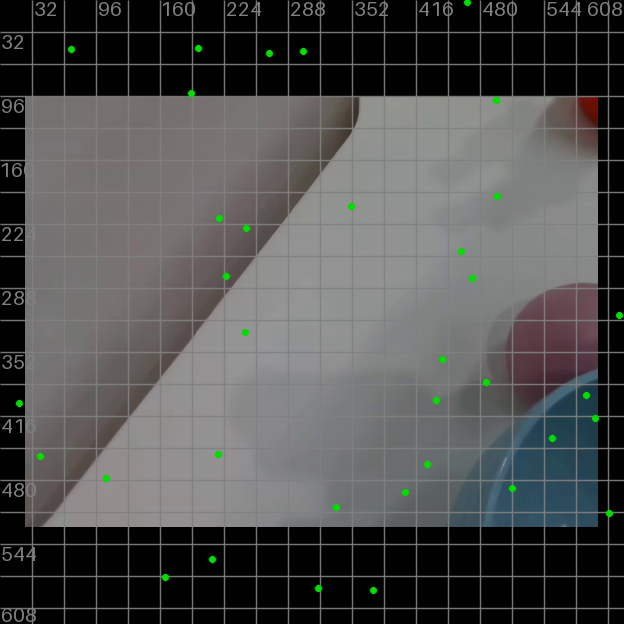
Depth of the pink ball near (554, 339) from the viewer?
0.244 m.
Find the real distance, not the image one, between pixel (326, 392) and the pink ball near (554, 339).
0.121 m.
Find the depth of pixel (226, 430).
0.308 m.
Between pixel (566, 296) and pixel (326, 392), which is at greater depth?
Pixel (326, 392).
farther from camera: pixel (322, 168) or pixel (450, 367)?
Pixel (322, 168).
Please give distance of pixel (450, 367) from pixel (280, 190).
0.184 m.
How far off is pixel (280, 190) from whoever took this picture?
0.399 m.
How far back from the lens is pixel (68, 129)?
0.243 m.
